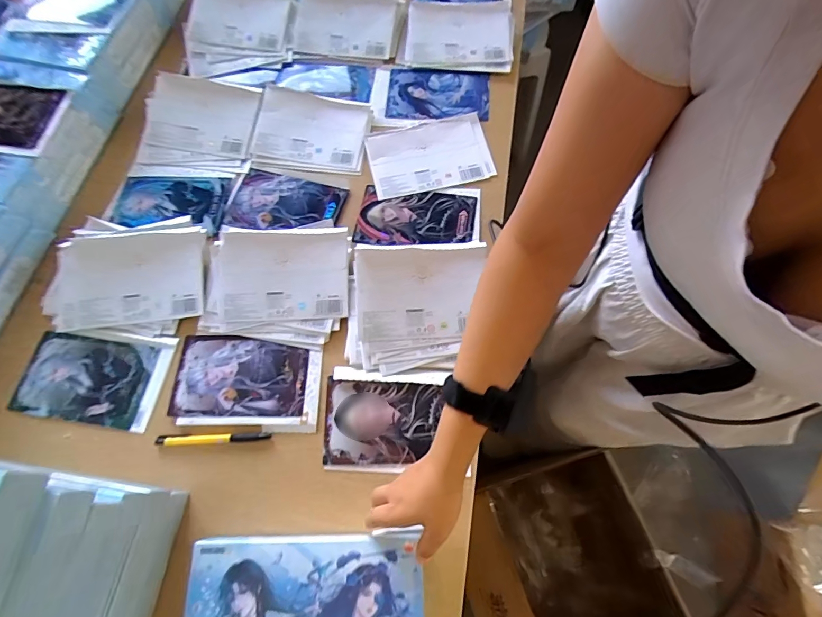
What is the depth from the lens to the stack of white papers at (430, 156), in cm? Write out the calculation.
Edge pixels: (370, 171), (488, 144)
Real span across the view ≈ 19.0 cm
Apparent span = √((488 − 370)² + (171 − 144)²) = 121 px
Focal length ≈ 410 px
Distance = focal length × real span ÷ apparent span = 410 × 19.0 ÷ 121 = 64.4 cm
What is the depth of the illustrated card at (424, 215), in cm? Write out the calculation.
Edge pixels: (359, 214), (479, 219)
Real span across the view ≈ 17.9 cm
Apparent span = √((479 − 359)² + (219 − 214)²) = 120 px
Distance = focal length × real span ÷ apparent span = 410 × 17.9 ÷ 120 = 61.2 cm
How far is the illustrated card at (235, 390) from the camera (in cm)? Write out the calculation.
Edge pixels: (174, 380), (320, 389)
Real span across the view ≈ 18.9 cm
Apparent span = √((320 − 174)² + (389 − 380)²) = 146 px
Distance = focal length × real span ÷ apparent span = 410 × 18.9 ÷ 146 = 53.1 cm
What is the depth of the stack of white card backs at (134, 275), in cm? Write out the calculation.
Edge pixels: (42, 300), (203, 300)
Real span across the view ≈ 22.4 cm
Apparent span = 203 − 42 = 161 px
Distance = focal length × real span ÷ apparent span = 410 × 22.4 ÷ 161 = 57.0 cm
